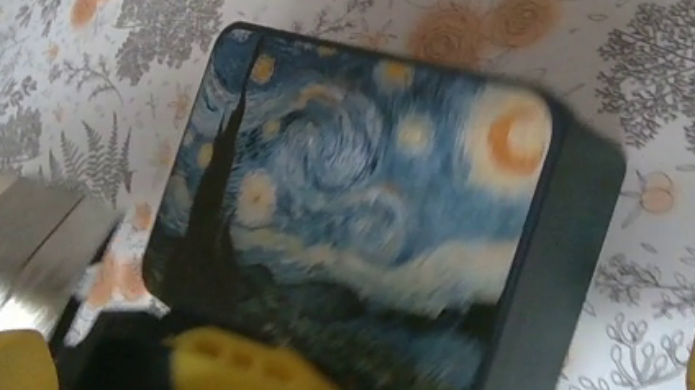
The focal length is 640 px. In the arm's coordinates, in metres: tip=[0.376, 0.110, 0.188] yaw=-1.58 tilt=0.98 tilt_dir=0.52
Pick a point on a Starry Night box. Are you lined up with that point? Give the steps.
Starry Night box: at (376, 210)
Going straight down, the gripper lands at: (667, 346)
Offset right in the picture ≈ -0.067 m
Offset up in the picture ≈ 0.046 m
Picture right, in the arm's axes = (cos(yaw), sin(yaw)) = (cos(-1.58), sin(-1.58)) = (-0.009, -1.000)
Picture up, in the arm's axes = (-sin(yaw), cos(yaw)) = (1.000, -0.009)
Move = offset right · picture right + offset up · picture up = -0.067 · (-0.009, -1.000) + 0.046 · (1.000, -0.009) = (0.047, 0.067) m
New position = tip + move = (0.376, 0.110) + (0.047, 0.067) = (0.423, 0.177) m
Length of the move = √(0.047² + 0.067²) = 0.082 m
Lined up (within 0.02 m)? 0.082 ≥ 0.02, so no
